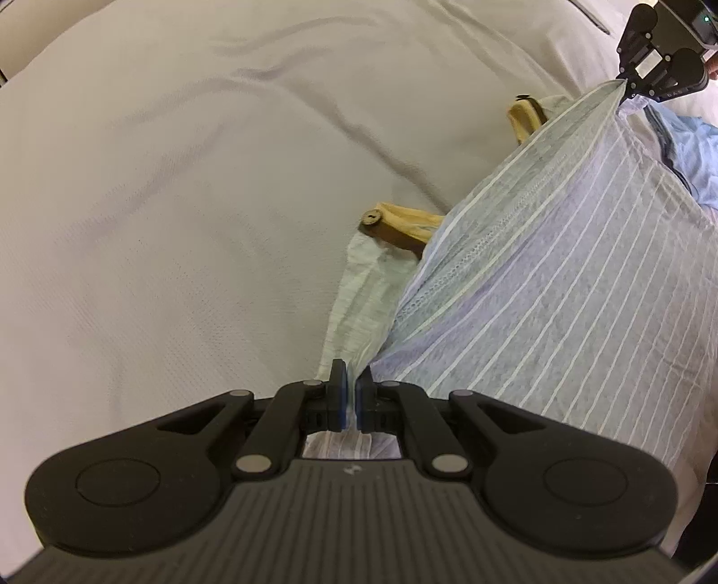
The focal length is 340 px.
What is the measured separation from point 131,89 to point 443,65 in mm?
426

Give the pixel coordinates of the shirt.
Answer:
[561, 279]

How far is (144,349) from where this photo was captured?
0.746 ft

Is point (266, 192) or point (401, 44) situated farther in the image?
point (401, 44)

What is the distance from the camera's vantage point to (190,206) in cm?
26.7

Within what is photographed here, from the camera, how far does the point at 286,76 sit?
12.89 inches

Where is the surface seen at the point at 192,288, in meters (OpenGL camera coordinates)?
(-0.131, 0.006, -0.243)

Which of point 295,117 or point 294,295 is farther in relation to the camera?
point 295,117

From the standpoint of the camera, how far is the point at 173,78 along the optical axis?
328mm

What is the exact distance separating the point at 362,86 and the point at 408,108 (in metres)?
0.062

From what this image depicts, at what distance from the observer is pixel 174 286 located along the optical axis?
0.799ft

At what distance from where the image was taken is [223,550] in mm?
37

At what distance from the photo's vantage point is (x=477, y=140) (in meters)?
0.303

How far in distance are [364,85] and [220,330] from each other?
29.7 centimetres

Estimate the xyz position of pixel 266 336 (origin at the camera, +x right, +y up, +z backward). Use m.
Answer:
(-0.067, -0.029, -0.237)

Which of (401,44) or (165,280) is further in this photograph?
(401,44)

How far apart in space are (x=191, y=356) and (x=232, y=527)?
216mm

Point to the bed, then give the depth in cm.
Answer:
(189, 189), 27.3 cm

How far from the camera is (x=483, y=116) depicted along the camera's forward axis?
0.311 meters
